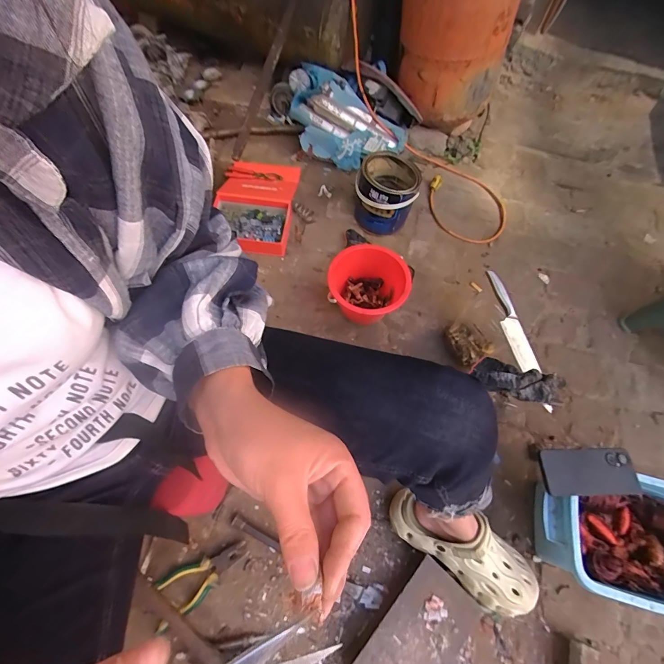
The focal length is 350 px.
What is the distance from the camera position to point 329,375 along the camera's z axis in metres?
0.355

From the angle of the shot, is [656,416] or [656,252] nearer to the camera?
[656,416]

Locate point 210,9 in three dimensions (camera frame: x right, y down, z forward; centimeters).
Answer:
(-38.9, -103.2, 112.3)

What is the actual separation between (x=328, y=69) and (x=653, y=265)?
1073 millimetres

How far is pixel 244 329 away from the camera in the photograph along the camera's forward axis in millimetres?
304

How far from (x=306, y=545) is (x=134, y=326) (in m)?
0.204

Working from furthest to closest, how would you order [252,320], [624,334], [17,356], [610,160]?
1. [610,160]
2. [624,334]
3. [252,320]
4. [17,356]

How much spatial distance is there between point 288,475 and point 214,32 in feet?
5.157

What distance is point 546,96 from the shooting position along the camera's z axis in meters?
1.304

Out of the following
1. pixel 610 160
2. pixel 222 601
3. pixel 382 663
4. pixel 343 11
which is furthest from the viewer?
pixel 610 160

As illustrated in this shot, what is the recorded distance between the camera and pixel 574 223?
1025 millimetres

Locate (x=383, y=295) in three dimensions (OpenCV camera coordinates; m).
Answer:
(0.127, -0.090, 0.864)

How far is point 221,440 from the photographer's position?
234 millimetres

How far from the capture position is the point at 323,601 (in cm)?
19.1

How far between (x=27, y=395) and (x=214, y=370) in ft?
0.372

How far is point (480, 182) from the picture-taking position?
1.109 metres

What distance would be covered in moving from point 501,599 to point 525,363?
1.294ft

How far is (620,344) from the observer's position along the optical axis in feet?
2.792

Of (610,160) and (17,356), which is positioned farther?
(610,160)

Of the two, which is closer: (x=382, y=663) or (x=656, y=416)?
(x=382, y=663)

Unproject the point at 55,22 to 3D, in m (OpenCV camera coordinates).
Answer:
(-0.105, -0.118, 0.133)

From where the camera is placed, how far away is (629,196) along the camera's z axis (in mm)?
1092

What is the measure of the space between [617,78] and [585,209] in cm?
45.2
